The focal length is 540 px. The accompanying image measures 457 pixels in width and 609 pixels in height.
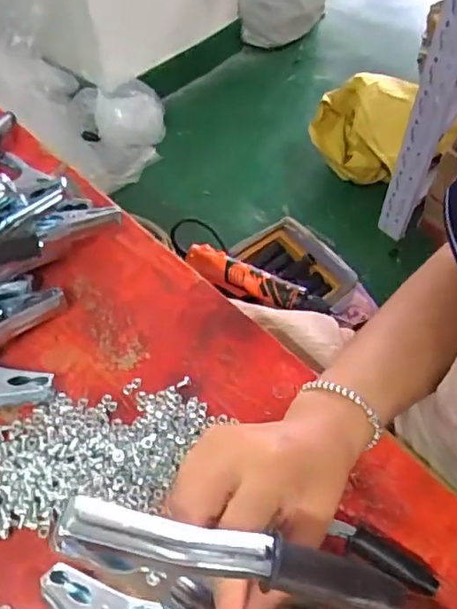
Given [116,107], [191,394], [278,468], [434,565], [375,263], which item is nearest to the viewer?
[278,468]

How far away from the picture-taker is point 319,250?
2.859 ft

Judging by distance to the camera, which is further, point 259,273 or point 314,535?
point 259,273

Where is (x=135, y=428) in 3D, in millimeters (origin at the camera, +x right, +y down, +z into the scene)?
(-73, 98, 423)

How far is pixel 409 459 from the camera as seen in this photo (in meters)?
0.41

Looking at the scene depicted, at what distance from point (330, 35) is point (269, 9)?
0.29 m

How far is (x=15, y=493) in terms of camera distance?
1.297 feet

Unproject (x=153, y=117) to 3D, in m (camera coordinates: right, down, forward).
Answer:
(-0.253, -0.630, 1.857)

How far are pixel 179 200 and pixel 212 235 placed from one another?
3.083ft

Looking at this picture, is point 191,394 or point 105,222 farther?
point 105,222

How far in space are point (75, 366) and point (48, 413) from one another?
0.157 ft

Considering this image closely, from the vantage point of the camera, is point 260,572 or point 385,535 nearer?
point 260,572

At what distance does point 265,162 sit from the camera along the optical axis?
1887mm

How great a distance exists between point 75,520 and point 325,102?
69.04 inches

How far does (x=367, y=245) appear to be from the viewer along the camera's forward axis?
160.0cm

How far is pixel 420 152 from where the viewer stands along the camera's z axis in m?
1.38

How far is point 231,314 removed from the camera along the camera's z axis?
1.609ft

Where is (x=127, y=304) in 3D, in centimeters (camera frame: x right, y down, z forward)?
(-9.4, 0.0, 50.3)

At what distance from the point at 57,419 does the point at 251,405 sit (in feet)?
0.51

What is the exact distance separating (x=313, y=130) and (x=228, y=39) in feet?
2.43

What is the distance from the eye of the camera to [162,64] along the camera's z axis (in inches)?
80.78

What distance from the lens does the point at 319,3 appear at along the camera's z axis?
2.22 m

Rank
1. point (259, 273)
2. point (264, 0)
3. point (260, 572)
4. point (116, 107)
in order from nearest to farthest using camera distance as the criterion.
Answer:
point (260, 572), point (259, 273), point (116, 107), point (264, 0)
